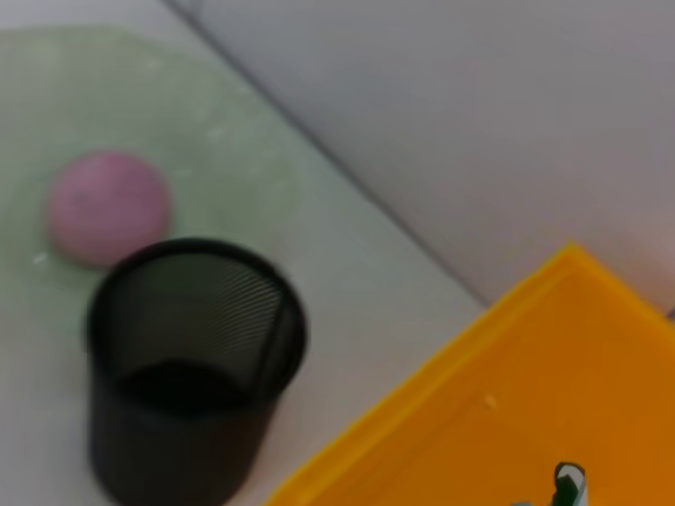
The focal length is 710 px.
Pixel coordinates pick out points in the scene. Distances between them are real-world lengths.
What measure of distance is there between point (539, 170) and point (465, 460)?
0.163 m

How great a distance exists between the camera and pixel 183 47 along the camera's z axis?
0.543 m

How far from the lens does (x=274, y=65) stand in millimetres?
516

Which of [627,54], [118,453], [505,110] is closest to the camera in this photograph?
[118,453]

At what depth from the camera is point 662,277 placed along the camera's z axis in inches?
14.25

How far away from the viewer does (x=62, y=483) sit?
0.322 meters

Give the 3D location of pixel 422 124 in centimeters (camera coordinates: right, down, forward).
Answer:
(5.3, -8.0, 44.0)

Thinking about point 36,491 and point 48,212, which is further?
point 48,212

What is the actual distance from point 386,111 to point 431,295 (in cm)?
12.2

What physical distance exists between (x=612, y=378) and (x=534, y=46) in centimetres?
17.2

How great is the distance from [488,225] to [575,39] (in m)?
0.125

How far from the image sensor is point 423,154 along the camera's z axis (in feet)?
1.470

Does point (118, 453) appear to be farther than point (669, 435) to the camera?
No

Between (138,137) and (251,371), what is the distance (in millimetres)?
187

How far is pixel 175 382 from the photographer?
36.0cm

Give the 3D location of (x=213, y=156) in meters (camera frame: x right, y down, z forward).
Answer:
(-0.078, -0.061, 0.453)

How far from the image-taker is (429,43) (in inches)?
16.22

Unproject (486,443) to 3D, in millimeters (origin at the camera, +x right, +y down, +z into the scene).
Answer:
(82, 105, 387)

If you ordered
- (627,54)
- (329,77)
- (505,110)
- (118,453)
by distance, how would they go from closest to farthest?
(118,453), (627,54), (505,110), (329,77)

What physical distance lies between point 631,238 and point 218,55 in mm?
336

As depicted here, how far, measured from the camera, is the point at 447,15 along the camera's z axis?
395 millimetres

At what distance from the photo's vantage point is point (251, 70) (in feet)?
1.762

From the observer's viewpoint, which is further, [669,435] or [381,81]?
[381,81]
